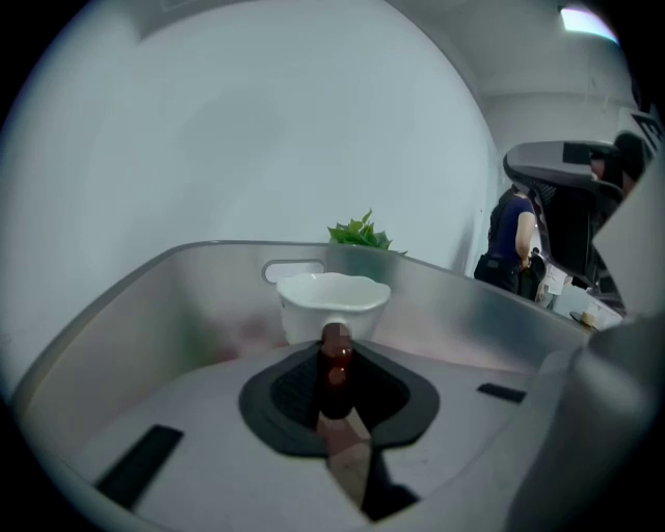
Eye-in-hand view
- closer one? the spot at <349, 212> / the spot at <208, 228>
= spot at <208, 228>
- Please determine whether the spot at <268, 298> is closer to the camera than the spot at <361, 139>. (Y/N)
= Y
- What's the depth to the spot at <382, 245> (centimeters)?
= 43.2
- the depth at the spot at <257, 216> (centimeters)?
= 34.2
